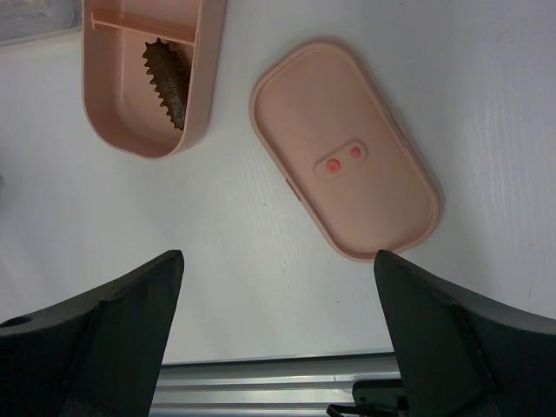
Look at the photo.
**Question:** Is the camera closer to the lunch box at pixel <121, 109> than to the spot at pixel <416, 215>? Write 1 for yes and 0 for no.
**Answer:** 0

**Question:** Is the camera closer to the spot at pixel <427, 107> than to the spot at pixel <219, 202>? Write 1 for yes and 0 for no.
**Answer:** 1

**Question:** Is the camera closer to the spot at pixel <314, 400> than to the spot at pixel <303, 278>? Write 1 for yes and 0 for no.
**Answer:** 0

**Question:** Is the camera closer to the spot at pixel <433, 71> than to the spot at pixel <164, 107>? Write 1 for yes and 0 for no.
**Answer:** 1

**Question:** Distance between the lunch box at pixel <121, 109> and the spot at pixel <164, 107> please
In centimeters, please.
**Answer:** 4.7 centimetres

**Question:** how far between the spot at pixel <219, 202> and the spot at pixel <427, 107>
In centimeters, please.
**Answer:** ~19.9 centimetres

